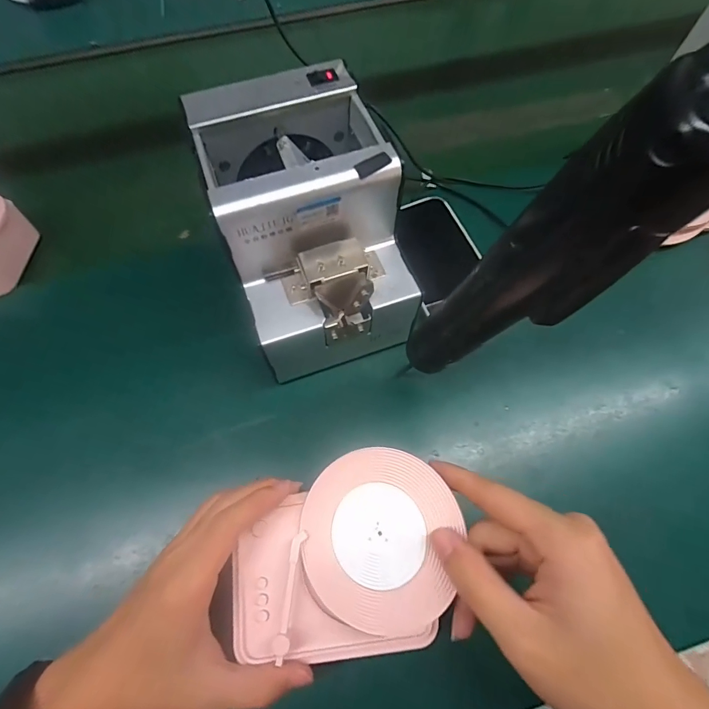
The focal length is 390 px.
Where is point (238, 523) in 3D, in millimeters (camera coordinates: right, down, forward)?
(-71, 103, 232)

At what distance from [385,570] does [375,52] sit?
2.275 feet

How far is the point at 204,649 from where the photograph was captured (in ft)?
0.703

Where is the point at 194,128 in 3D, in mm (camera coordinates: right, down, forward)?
(-110, -154, 262)

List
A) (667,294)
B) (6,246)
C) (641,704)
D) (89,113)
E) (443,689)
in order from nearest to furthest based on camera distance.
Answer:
1. (641,704)
2. (443,689)
3. (6,246)
4. (667,294)
5. (89,113)

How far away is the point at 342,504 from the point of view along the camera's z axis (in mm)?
249

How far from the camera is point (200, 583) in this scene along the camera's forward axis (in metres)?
0.217

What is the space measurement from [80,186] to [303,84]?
298mm

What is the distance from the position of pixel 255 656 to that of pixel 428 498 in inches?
5.59

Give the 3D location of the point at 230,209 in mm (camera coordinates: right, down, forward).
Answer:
(-76, -88, 235)

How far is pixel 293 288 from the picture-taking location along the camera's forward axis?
0.286 m

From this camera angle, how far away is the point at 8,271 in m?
0.406

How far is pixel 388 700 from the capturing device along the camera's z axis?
0.853ft

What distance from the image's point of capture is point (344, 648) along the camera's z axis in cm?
23.5

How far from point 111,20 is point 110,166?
0.332 m

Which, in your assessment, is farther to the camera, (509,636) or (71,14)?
(71,14)

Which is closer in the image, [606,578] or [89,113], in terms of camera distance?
[606,578]

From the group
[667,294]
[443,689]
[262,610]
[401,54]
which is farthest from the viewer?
[401,54]

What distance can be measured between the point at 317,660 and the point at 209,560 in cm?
9.0

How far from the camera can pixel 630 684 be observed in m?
0.168

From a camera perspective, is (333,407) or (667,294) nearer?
(667,294)

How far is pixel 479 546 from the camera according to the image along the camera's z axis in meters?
0.221

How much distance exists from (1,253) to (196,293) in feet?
0.810
